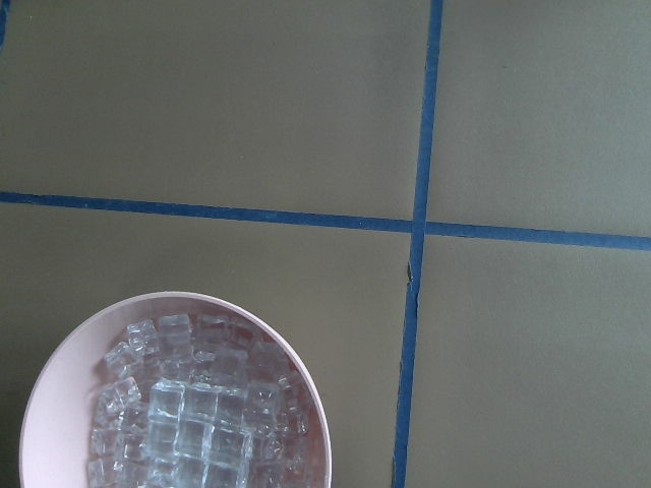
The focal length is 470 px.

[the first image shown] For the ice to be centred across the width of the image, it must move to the right.
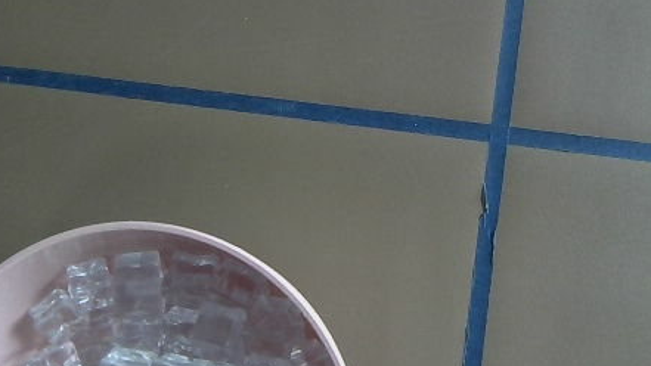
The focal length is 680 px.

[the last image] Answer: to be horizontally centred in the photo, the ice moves right.
